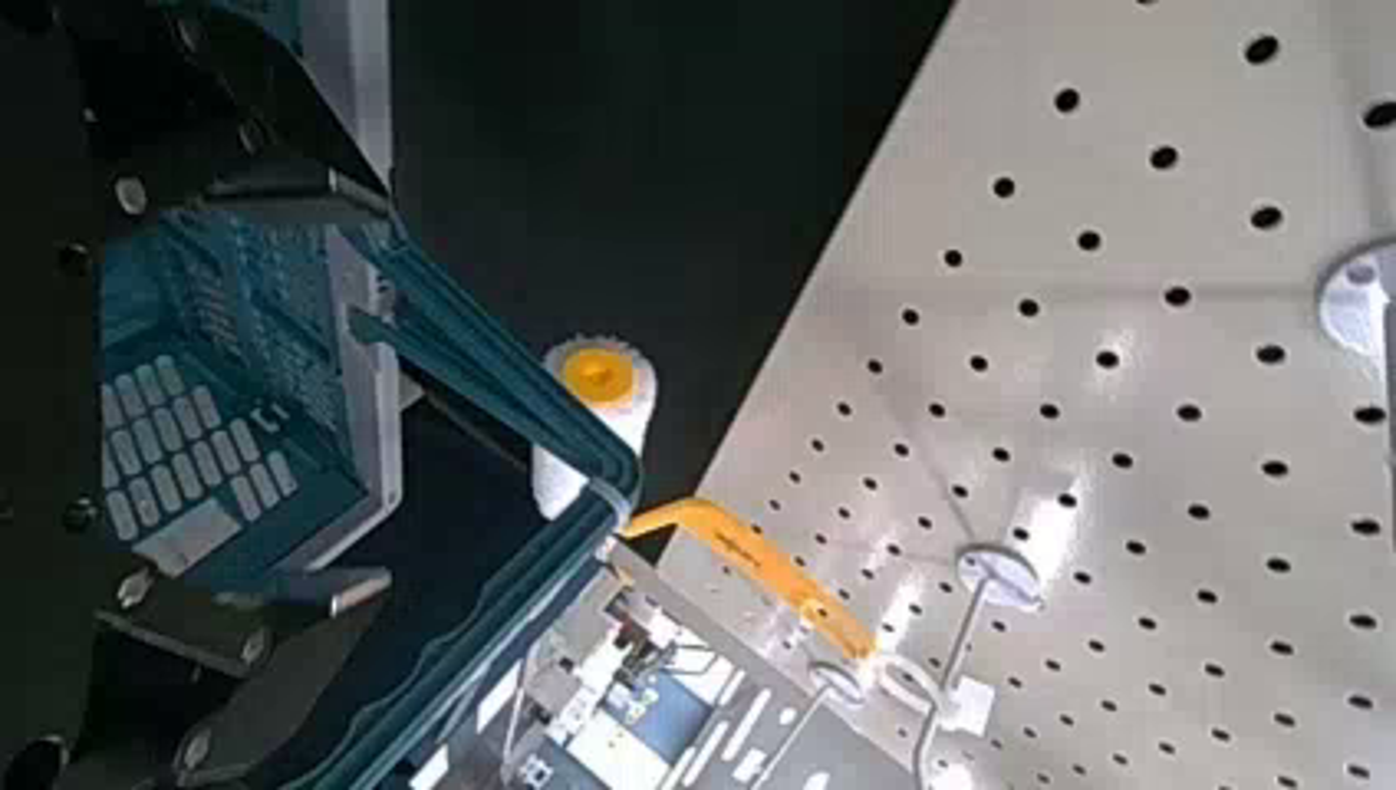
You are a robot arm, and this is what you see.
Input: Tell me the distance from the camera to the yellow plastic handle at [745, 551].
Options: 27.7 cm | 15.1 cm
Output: 27.7 cm
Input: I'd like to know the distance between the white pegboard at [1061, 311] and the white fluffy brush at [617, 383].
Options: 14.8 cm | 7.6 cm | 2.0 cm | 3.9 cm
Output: 14.8 cm
